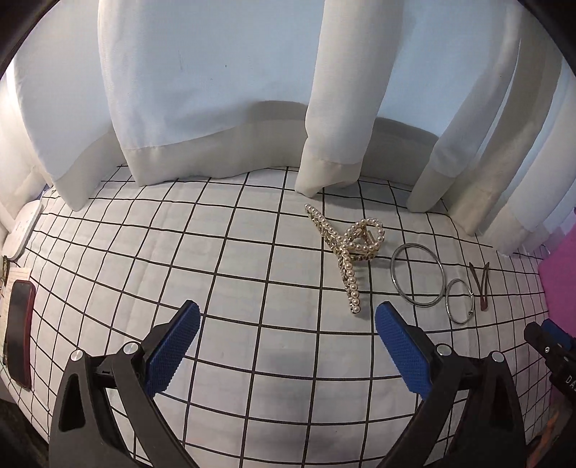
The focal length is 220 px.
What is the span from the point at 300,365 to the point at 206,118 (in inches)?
9.51

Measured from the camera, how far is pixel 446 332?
0.161 m

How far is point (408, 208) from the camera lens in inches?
9.60

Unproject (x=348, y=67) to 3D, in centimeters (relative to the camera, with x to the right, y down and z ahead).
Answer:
(4.1, -11.8, 11.2)

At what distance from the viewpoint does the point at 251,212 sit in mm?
226

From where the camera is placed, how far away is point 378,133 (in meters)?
0.222

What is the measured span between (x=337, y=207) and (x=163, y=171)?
0.213 m

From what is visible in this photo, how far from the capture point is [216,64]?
144 millimetres

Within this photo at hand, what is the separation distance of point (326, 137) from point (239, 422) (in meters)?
0.234

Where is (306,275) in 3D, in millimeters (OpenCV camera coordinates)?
(16, 30, 191)

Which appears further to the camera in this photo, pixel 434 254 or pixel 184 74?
pixel 434 254

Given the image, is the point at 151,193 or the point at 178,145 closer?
the point at 178,145

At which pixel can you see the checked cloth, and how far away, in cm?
(216, 252), 19.8 cm

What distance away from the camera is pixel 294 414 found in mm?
126

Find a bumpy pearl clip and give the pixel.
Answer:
[347,252]

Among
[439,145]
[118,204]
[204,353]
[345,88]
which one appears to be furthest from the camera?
[118,204]

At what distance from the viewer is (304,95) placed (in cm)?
20.2

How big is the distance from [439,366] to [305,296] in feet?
0.430

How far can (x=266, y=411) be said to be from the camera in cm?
12.7
